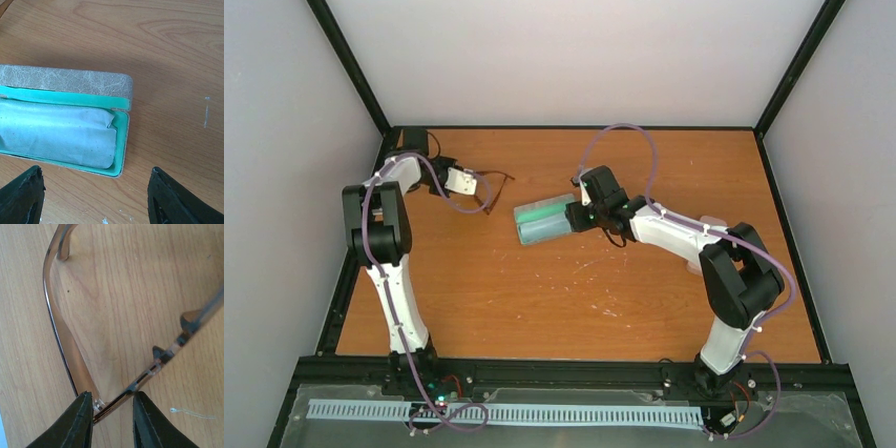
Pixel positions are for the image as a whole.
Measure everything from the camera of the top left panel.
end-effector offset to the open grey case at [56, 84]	3 cm left; 3 cm up; 5 cm forward
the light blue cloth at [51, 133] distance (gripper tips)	12 cm
